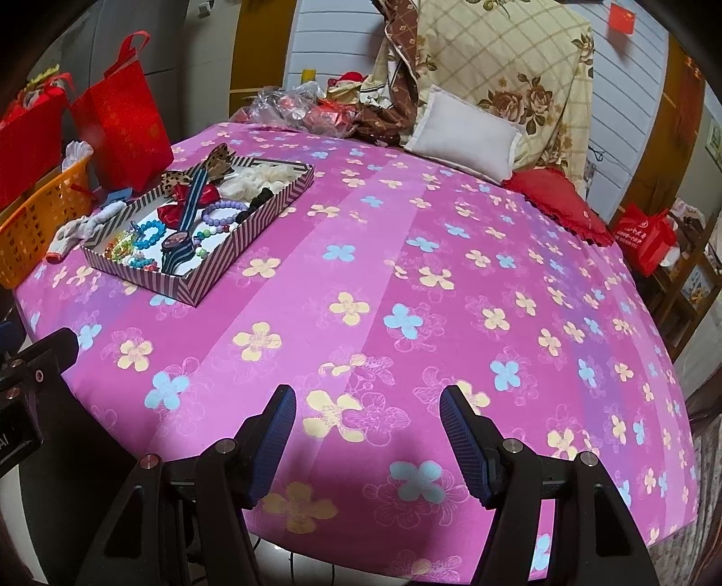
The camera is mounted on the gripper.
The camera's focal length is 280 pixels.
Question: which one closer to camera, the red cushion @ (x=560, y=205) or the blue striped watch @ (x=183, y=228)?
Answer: blue striped watch

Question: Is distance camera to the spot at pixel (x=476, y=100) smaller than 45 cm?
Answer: No

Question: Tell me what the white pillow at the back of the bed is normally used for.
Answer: Resting your head on

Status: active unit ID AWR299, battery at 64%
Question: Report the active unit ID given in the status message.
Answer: AWR299

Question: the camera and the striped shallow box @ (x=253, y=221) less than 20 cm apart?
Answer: No

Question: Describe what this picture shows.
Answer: A gripper's black fingers reach over a bed with a pink and purple floral sheet, where a striped box of bracelets and accessories sits near pillows, bags and an orange basket.

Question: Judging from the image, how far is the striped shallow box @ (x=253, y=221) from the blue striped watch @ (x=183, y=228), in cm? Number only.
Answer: 10.6

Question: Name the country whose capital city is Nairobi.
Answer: Nairobi is the capital of Kenya.

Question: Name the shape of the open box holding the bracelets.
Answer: Rectangular

